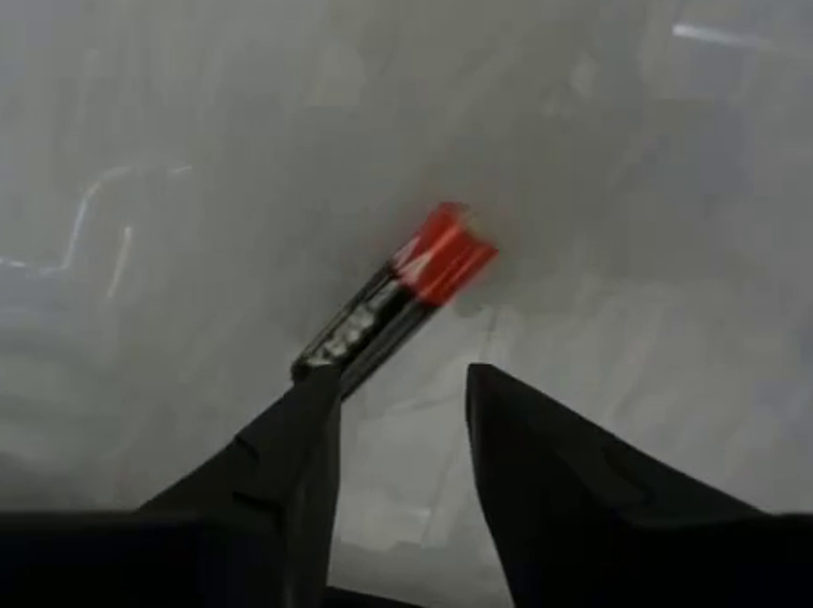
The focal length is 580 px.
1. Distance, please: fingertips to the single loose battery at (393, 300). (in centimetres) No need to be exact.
The gap is 2 centimetres.
